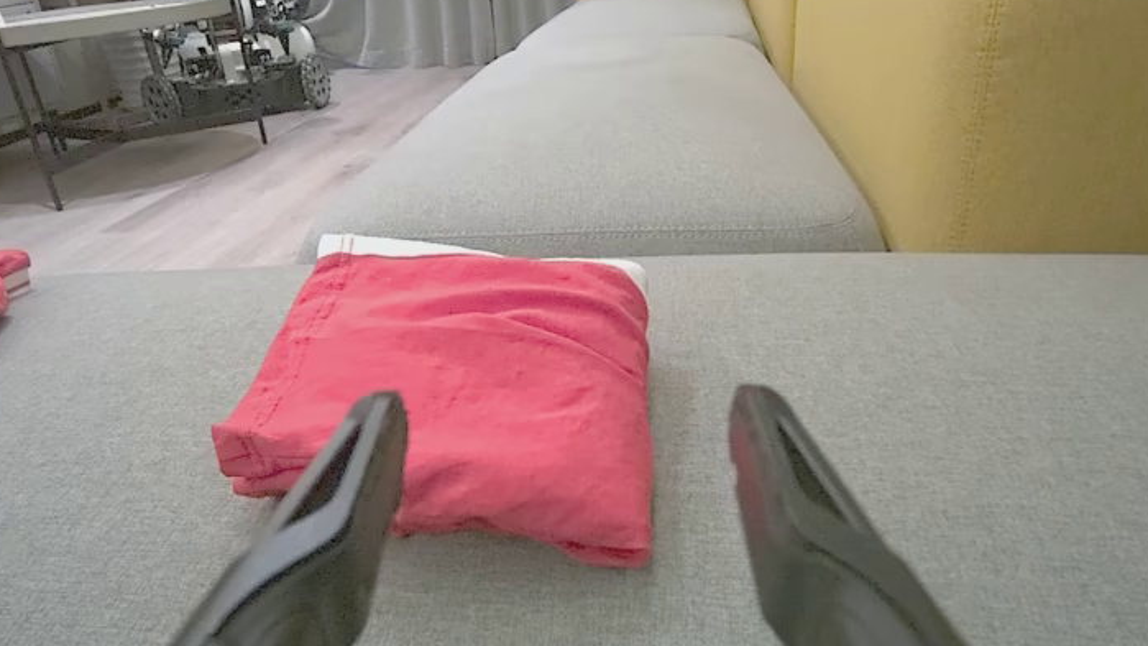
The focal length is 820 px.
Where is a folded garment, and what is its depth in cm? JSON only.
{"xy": [570, 406], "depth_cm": 28.2}
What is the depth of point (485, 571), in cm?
28.4
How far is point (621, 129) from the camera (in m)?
0.90
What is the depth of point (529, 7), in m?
3.72
